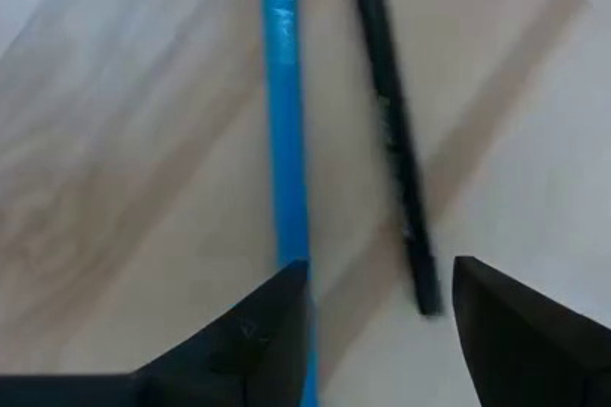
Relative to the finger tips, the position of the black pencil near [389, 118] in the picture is higher.
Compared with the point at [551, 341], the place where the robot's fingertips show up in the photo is higher.
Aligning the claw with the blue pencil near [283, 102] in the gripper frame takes 2.2 centimeters left and 3.8 centimeters up.
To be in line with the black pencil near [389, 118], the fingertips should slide 0.3 centimeters right.
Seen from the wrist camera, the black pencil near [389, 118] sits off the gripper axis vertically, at 3.3 centimeters up.
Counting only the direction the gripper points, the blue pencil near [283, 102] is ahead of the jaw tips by 1.4 centimeters.
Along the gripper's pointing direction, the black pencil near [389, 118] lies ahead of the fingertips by 1.9 centimeters.
